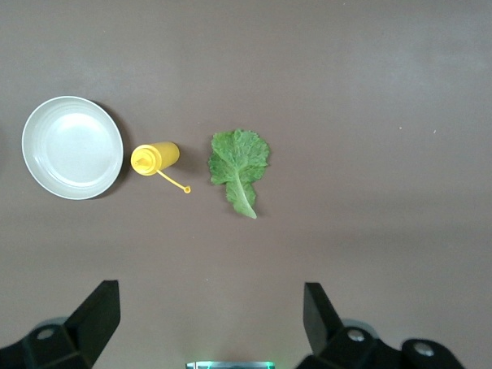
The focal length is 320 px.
1. If a cloth were dragged sideways across the view toward the left, which would be the final one it met, the yellow squeeze bottle at x=150, y=158 or the leaf at x=237, y=163?
The yellow squeeze bottle
2. Which way would a fan aimed from the yellow squeeze bottle at x=150, y=158 at the leaf at x=237, y=163 push the air, right or left as seen by the camera?
Right
